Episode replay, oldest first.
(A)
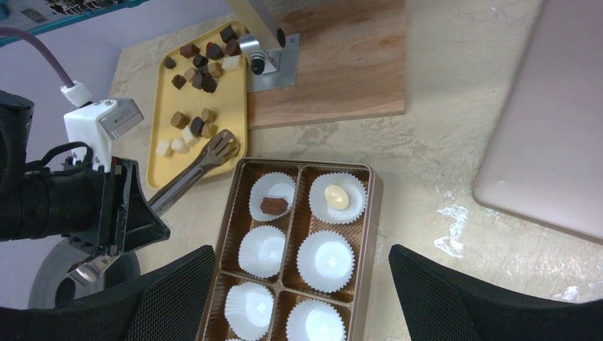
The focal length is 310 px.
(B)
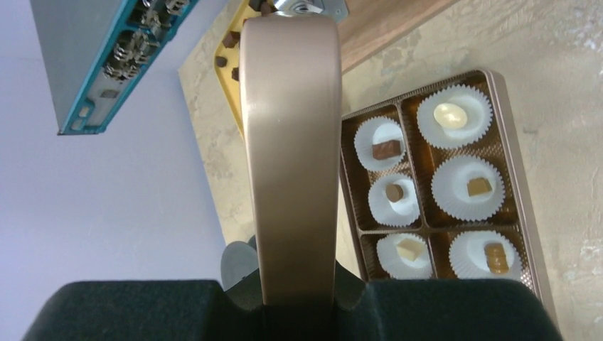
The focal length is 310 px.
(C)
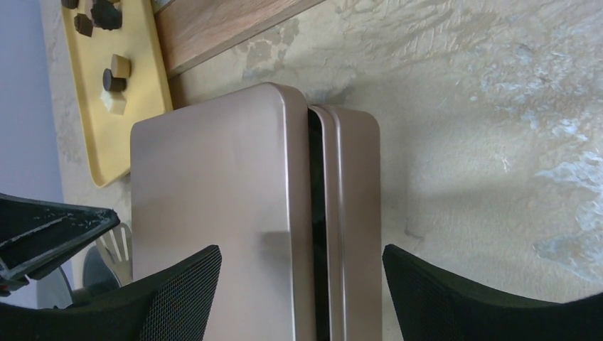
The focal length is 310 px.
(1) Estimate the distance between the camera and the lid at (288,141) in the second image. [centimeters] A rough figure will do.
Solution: 6
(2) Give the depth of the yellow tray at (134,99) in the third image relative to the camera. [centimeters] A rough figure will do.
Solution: 35
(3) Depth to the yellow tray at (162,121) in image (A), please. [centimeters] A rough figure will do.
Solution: 61
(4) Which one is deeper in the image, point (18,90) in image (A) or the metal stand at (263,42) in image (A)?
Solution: point (18,90) in image (A)
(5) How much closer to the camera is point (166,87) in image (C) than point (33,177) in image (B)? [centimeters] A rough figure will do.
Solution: 28
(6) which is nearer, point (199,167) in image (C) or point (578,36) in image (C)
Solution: point (578,36) in image (C)
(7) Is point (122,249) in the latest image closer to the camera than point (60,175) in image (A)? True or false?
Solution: false
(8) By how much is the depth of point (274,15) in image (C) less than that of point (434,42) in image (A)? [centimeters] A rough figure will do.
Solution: 20
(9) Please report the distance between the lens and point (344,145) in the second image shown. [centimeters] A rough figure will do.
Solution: 42
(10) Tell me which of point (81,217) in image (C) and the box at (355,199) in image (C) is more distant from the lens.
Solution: point (81,217) in image (C)
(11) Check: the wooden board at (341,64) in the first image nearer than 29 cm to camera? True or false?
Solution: false
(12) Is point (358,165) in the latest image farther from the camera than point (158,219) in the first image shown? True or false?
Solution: false
